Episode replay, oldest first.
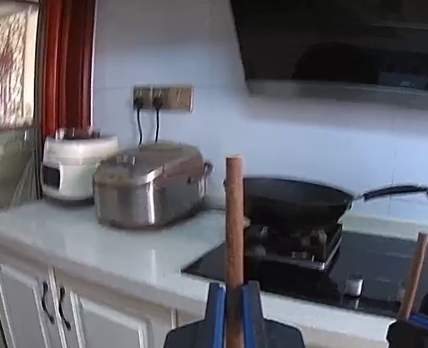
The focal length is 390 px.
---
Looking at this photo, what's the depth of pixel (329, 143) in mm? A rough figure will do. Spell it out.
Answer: one thousand one hundred twelve millimetres
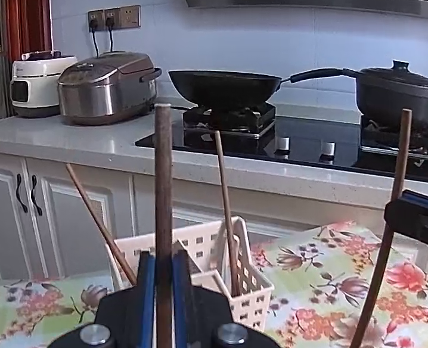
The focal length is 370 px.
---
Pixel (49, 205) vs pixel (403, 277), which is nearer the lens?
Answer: pixel (403, 277)
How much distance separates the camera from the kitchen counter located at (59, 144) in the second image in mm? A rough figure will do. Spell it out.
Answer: nine hundred ten millimetres
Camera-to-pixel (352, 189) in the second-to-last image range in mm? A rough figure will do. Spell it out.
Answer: one thousand ninety-three millimetres
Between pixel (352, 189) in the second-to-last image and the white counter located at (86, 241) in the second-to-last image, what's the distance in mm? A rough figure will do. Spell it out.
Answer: seven hundred sixty-one millimetres
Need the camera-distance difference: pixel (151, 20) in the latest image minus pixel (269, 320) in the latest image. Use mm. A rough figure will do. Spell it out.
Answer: eight hundred fifty millimetres
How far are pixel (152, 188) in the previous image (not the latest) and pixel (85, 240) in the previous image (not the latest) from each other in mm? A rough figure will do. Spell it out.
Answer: two hundred twenty-four millimetres
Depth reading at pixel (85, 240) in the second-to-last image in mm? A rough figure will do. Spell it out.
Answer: nine hundred sixty-four millimetres
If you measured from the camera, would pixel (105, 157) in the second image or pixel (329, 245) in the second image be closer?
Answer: pixel (329, 245) in the second image
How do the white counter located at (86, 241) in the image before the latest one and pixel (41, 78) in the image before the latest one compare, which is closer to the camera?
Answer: the white counter located at (86, 241) in the image before the latest one
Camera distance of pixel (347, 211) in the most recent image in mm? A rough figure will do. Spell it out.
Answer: six hundred seventy-one millimetres
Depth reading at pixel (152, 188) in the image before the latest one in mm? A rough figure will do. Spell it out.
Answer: one thousand seven millimetres
